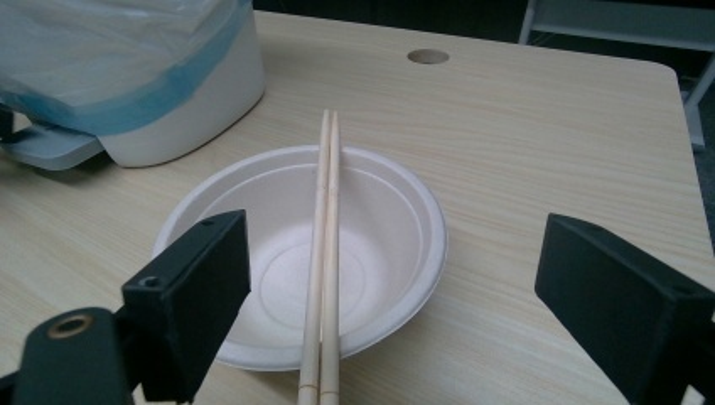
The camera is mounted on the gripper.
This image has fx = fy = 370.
Which one's nearer, point 425,196 or point 29,97? Return JSON.
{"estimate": "point 425,196"}

depth from camera for point 78,184
I need it in cm. Return JSON.
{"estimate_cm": 27.3}

Find which of point 231,304 and point 112,115 lies farther from the camera. Return JSON.
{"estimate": "point 112,115"}

Estimate depth: point 309,44. I need it in cm. Return JSON.
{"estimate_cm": 48.0}

